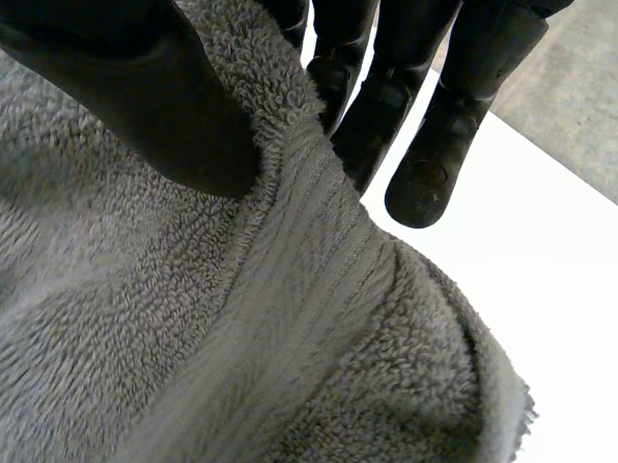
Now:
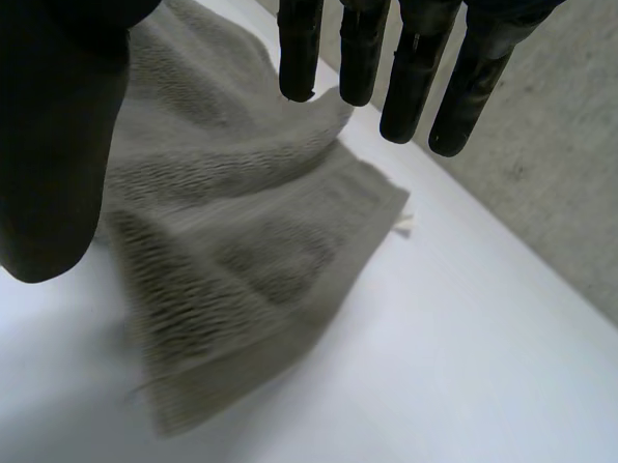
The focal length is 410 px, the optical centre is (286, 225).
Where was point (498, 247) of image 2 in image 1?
out of view
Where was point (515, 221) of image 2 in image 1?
out of view
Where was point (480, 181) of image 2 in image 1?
[607, 173]
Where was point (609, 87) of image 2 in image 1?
out of view
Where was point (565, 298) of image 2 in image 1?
out of view
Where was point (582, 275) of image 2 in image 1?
out of view
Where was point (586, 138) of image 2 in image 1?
out of view
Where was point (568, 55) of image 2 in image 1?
out of view
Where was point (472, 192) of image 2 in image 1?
[596, 185]
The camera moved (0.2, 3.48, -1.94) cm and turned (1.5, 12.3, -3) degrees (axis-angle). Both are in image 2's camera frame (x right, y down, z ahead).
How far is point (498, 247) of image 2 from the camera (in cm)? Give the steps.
Match in image 1: out of view, so can't triangulate
Estimated depth: about 58.6 cm
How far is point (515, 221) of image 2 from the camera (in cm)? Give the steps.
Match in image 1: out of view, so can't triangulate
Estimated depth: about 63.7 cm
